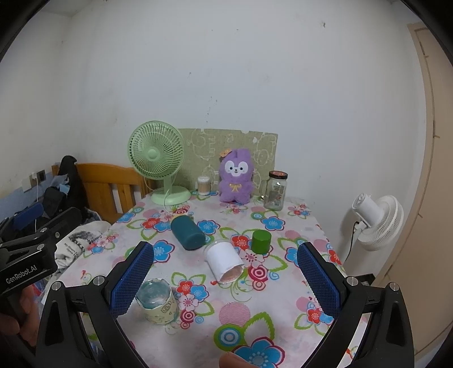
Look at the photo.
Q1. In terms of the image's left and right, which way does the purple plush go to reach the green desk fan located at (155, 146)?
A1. left

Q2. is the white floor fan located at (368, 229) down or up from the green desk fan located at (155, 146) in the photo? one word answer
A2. down

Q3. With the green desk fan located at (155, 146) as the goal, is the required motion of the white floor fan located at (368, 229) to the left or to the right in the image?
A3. left

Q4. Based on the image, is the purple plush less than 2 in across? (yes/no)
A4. no

